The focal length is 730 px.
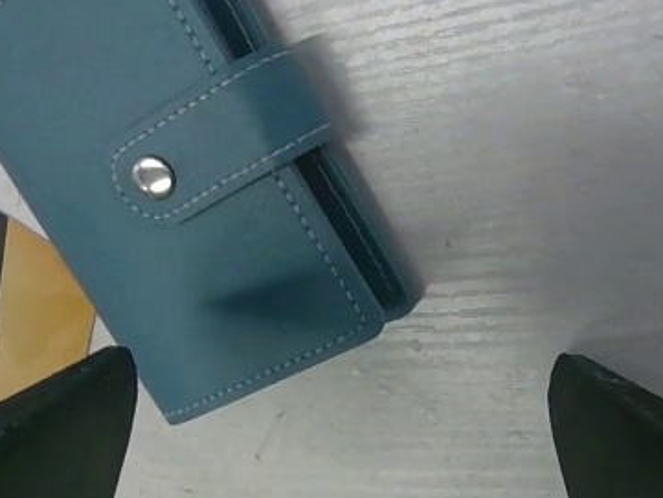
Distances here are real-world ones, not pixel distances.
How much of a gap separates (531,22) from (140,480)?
0.587 ft

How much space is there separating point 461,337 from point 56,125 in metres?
0.102

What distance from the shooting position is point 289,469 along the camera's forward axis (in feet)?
0.644

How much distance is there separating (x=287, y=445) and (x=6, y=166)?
0.328 ft

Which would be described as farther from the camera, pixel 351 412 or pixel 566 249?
pixel 351 412

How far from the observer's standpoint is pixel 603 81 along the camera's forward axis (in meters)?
0.127

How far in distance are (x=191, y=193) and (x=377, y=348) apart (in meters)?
0.055

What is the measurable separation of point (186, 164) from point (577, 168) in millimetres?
78

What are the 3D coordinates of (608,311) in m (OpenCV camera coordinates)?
(0.055, 0.012, 0.141)

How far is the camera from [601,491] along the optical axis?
0.378ft

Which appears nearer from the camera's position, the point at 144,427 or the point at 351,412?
the point at 351,412

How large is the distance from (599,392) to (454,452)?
0.060 meters

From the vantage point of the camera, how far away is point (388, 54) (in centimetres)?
14.4

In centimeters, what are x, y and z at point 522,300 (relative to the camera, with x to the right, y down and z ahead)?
(4.0, 1.1, 14.8)

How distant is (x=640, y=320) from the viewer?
139 mm

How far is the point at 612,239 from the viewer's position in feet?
0.446

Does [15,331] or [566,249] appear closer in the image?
[566,249]

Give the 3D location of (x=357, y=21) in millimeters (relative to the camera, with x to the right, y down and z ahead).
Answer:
(5, -45, 144)

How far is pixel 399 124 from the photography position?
148 mm

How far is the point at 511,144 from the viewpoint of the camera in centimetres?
13.9

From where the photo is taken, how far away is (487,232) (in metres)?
0.147

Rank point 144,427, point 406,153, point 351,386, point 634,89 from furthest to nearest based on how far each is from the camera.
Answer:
point 144,427 > point 351,386 > point 406,153 > point 634,89

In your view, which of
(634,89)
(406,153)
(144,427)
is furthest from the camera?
(144,427)
